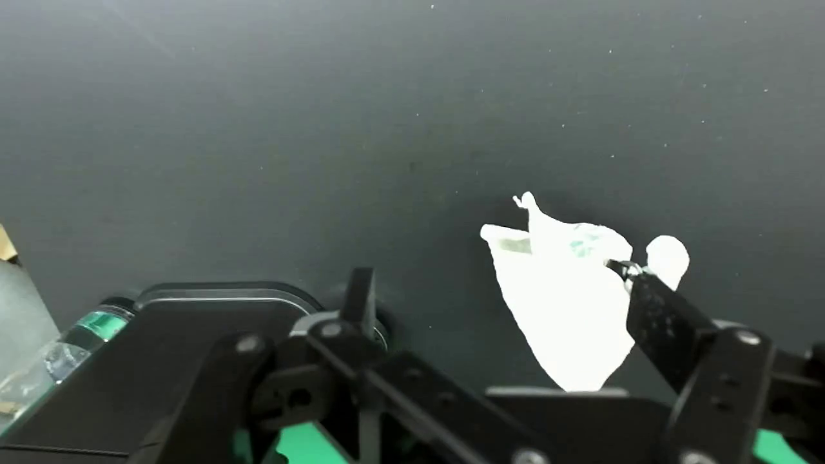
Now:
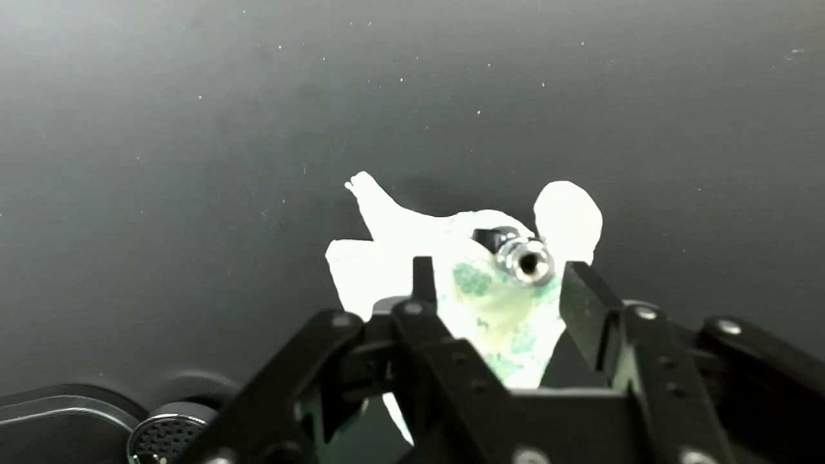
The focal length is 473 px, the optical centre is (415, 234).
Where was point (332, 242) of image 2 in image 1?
[485, 225]
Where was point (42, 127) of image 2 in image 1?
[303, 113]
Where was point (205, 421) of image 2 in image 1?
[370, 325]
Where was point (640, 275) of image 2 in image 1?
[700, 286]
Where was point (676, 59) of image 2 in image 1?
[771, 144]
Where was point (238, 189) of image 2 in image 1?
[427, 177]
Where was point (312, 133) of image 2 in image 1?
[489, 149]
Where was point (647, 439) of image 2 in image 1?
on the gripper
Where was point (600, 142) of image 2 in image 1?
[697, 191]
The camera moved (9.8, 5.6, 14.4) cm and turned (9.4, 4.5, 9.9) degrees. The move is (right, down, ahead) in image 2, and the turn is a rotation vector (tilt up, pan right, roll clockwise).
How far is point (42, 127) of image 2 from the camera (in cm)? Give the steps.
In image 1: (303, 113)
Lens distortion: small
Without the rotation = (303, 113) rotated by (-9.4, -4.5, -9.9) degrees = (254, 215)
Parallax in x = 254 - 42 = 212 px
Pixels from centre = 254 - 415 = -161 px
Depth = (focal length * move right - pixels from centre * move ahead) / parallax = (473 * 9.8 - (-161) * 14.4) / 212 = (4635.4 - (-2318.4)) / 212 = 6953.8 / 212 = 32.8 cm
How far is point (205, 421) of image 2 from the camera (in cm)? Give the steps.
In image 1: (370, 325)
Lens distortion: small
Without the rotation = (370, 325) rotated by (-9.4, -4.5, -9.9) degrees = (353, 420)
Parallax in x = 353 - 205 = 148 px
Pixels from centre = 353 - 415 = -62 px
Depth = (focal length * move right - pixels from centre * move ahead) / parallax = (473 * 9.8 - (-62) * 14.4) / 148 = (4635.4 - (-892.8)) / 148 = 5528.2 / 148 = 37.4 cm
